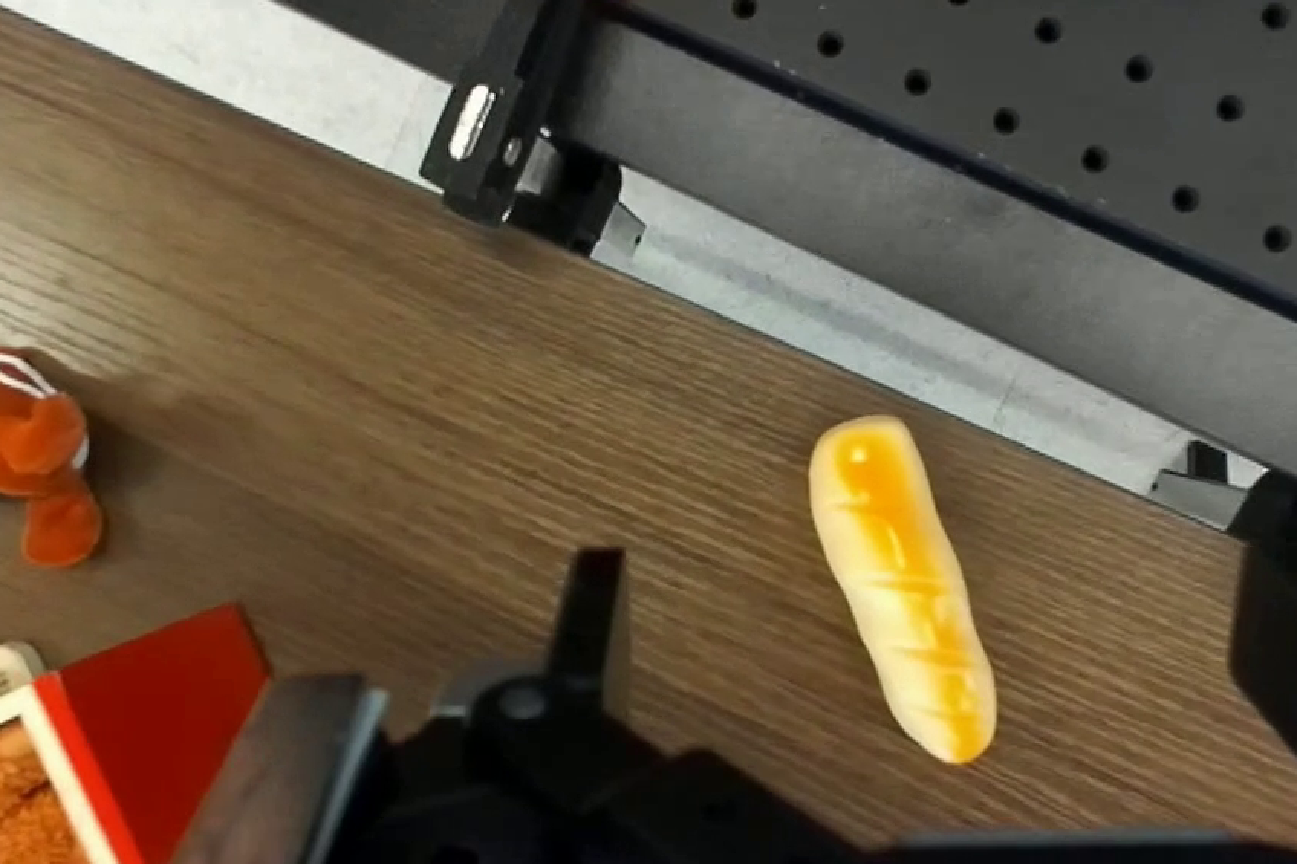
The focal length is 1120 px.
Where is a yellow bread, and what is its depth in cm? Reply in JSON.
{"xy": [887, 548], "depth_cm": 29.8}
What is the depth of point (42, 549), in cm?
34.0
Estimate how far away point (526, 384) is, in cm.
33.4
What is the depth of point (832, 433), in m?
0.310
